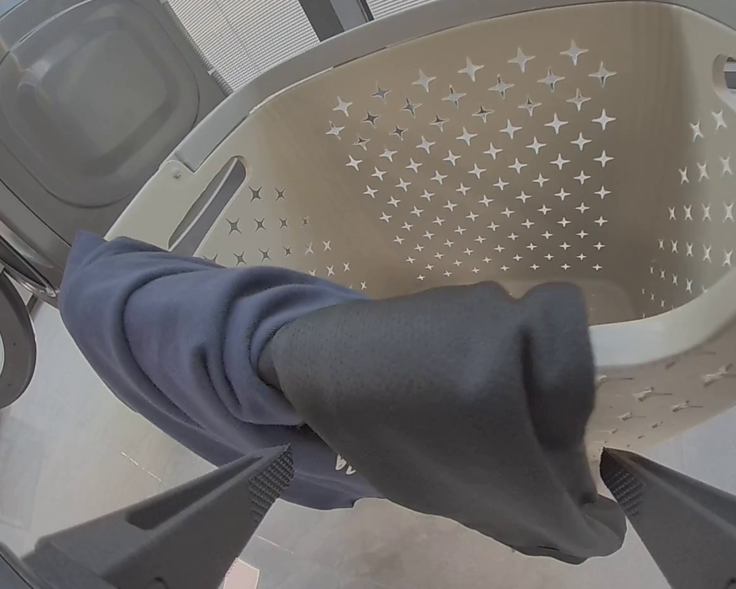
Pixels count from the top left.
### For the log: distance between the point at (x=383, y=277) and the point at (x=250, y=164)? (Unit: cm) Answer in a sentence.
Measured point to point, the point at (x=383, y=277) and the point at (x=250, y=164) are 22.7 cm apart.

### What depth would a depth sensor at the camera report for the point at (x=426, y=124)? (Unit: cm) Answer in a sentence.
From the lens, the point at (x=426, y=124) is about 27.3 cm away.

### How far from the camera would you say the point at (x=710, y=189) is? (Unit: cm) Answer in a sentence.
By my estimate, the point at (x=710, y=189) is 13.1 cm from the camera.

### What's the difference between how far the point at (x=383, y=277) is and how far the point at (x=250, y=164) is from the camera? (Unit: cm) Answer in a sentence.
Relative to the point at (x=250, y=164), the point at (x=383, y=277) is further back by 15.9 cm.

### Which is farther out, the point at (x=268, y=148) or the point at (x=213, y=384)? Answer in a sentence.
Of the two, the point at (x=268, y=148) and the point at (x=213, y=384), the farther is the point at (x=268, y=148).

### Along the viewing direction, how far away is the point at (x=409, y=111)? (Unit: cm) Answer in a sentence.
Looking through the camera, the point at (x=409, y=111) is about 26.7 cm away.

